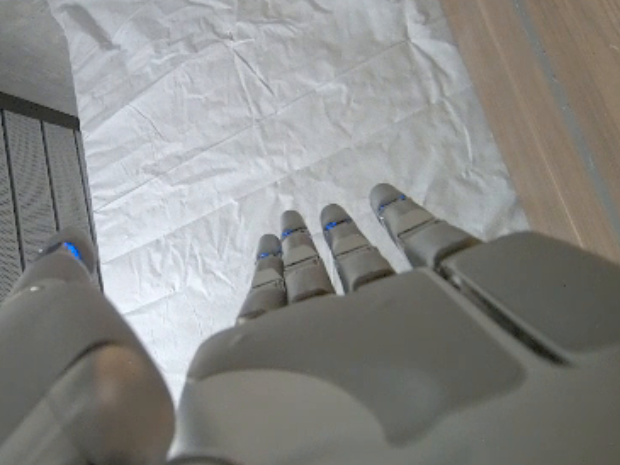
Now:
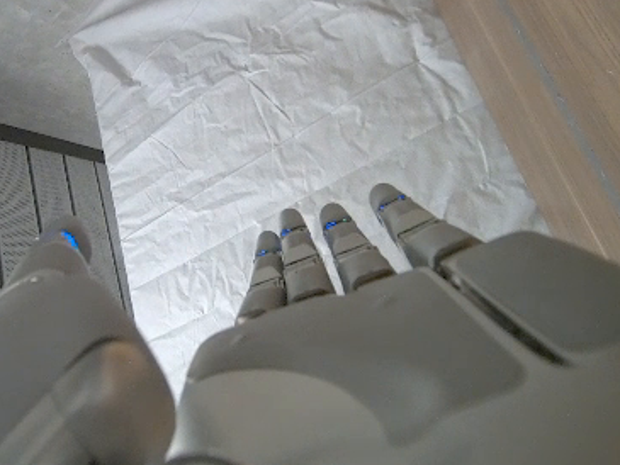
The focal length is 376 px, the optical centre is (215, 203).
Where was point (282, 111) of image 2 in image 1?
[266, 84]
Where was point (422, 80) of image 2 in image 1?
[411, 60]
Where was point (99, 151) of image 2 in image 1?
[76, 118]
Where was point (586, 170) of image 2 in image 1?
[574, 159]
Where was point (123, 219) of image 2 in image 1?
[96, 190]
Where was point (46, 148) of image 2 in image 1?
[22, 112]
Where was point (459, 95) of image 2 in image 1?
[448, 78]
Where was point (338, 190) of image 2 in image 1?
[319, 172]
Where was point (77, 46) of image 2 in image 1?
[54, 3]
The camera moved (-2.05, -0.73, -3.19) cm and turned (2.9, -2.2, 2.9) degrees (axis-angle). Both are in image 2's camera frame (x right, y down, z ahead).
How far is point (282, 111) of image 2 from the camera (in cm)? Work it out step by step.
In image 1: (266, 84)
Lens distortion: small, but non-square pixels can throw off triangulation
Estimated depth ≈ 79.5 cm
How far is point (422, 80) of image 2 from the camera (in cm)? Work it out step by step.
In image 1: (411, 60)
Lens distortion: small, but non-square pixels can throw off triangulation
Estimated depth ≈ 66.9 cm
